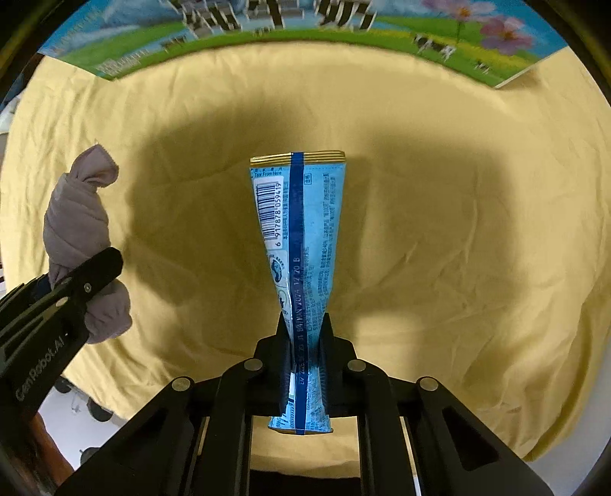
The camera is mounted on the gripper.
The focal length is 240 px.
The surface at 197,221 lies at roughly 168 millimetres from the camera.
Taking depth into account, the surface at 197,221 and the surface at 252,120 are 88 millimetres apart.
The z-distance from the camera to the surface at 464,350 is 166 millimetres.
The distance between the lens and the surface at 473,205 is 146 millimetres.
The depth of the surface at 342,445 is 201 millimetres.
